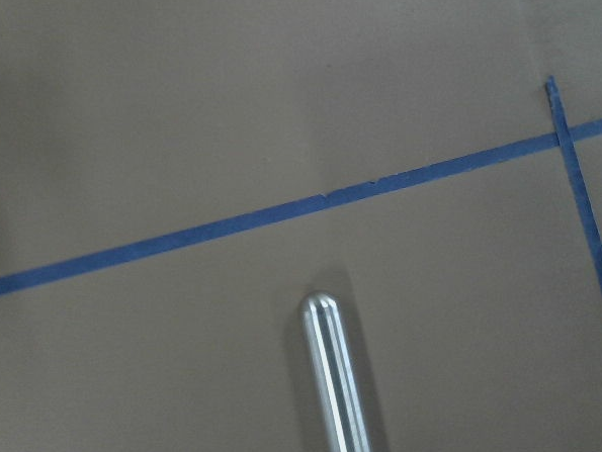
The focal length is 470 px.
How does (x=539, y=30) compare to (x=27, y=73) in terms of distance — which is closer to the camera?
(x=27, y=73)

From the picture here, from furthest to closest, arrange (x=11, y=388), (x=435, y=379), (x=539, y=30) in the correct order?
(x=539, y=30), (x=435, y=379), (x=11, y=388)

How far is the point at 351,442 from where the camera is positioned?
26.5 centimetres

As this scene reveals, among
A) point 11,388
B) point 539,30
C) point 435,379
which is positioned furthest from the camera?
point 539,30

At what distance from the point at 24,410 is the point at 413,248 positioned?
0.24 meters

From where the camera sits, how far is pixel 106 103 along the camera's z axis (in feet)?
0.88

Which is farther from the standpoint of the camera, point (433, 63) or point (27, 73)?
point (433, 63)

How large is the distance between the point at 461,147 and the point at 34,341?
276 millimetres

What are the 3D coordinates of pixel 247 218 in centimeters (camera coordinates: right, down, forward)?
(-3.2, -0.4, 27.7)

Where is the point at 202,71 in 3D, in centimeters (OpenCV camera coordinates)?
(-5.8, -9.2, 27.8)

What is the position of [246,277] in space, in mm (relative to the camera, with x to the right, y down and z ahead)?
(-32, 30, 275)

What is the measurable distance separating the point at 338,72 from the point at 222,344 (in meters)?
0.18

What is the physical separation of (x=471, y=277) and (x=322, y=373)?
4.37 inches

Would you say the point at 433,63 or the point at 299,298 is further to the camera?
the point at 433,63

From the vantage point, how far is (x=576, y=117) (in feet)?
1.02

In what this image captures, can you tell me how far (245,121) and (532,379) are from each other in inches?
9.44

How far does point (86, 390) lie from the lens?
0.26m

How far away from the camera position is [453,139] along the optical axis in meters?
0.30

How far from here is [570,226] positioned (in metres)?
0.31

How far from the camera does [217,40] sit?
0.28 metres

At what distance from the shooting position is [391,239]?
0.949 feet

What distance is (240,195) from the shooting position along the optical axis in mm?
277

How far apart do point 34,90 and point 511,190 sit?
29.3 centimetres
